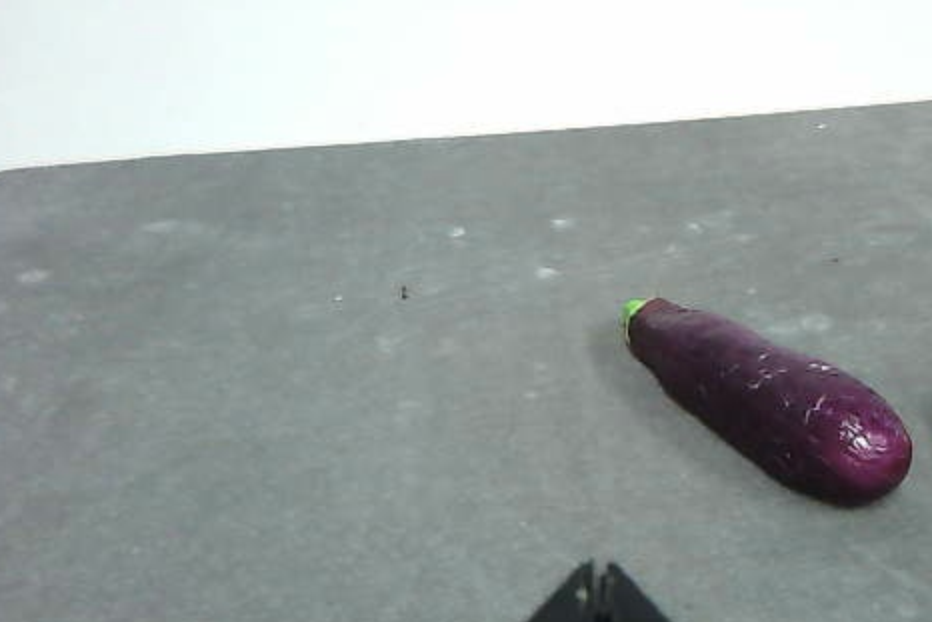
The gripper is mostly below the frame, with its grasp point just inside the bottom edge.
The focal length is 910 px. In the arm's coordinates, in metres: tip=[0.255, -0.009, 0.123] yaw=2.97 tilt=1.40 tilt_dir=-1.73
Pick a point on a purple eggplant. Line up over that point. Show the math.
Purple eggplant: pixel (773, 401)
Where the gripper would land: below the picture
Offset right in the picture ≈ 0.061 m
Offset up in the picture ≈ 0.182 m
Picture right, in the arm's axes = (cos(yaw), sin(yaw)) = (cos(2.97), sin(2.97)) = (-0.985, 0.171)
Picture up, in the arm's axes = (-sin(yaw), cos(yaw)) = (-0.171, -0.985)
Move = offset right × picture right + offset up × picture up = 0.061 × (-0.985, 0.171) + 0.182 × (-0.171, -0.985) = (-0.091, -0.169) m
Target = tip + move = (0.255, -0.009) + (-0.091, -0.169) = (0.164, -0.178) m
Distance to move = √((-0.091)² + (-0.169)²) = 0.192 m
Lined up already (within 0.02 m)? 0.192 ≥ 0.02, so no
